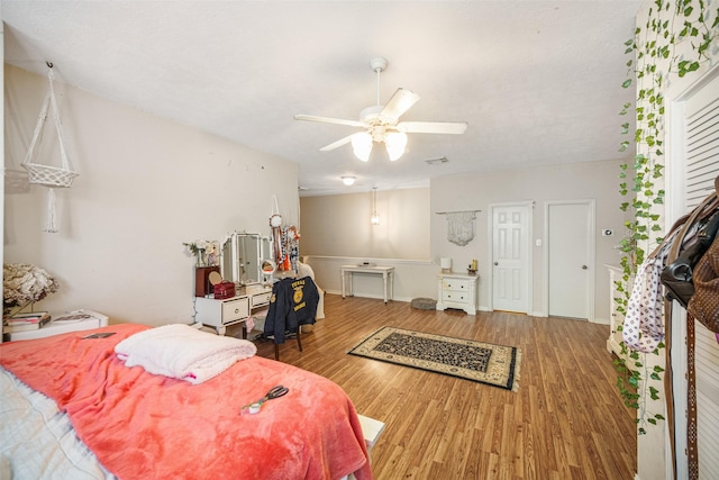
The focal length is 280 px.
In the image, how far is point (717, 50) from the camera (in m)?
0.95

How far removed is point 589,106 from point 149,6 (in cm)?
322

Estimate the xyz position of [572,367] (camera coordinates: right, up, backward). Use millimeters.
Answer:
(2141, -1276, -2793)

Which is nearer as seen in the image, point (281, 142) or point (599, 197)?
point (281, 142)

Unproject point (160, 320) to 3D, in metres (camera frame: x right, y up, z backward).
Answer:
(-1.86, -0.76, -2.60)

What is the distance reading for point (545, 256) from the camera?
441 centimetres

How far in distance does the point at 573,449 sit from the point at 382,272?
3.98 metres

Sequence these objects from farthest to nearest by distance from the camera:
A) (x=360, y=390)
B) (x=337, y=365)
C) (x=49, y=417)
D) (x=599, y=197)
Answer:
(x=599, y=197), (x=337, y=365), (x=360, y=390), (x=49, y=417)

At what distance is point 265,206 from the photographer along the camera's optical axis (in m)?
3.66

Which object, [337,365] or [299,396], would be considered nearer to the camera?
[299,396]

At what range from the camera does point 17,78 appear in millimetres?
1835

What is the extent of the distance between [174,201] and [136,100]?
0.88 meters

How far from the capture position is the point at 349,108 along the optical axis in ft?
7.88

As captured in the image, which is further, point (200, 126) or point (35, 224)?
point (200, 126)

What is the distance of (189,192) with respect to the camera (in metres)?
2.81

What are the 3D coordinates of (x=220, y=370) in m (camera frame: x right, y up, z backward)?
(-0.64, -0.60, -1.27)

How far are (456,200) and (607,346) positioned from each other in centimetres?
289

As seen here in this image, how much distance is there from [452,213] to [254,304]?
145 inches

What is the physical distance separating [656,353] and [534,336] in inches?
104

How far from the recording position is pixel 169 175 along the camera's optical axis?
265 centimetres

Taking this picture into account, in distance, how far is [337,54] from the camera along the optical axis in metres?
1.72

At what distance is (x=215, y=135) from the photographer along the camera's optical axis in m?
3.03

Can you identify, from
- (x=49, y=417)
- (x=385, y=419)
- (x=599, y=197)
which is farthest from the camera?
(x=599, y=197)
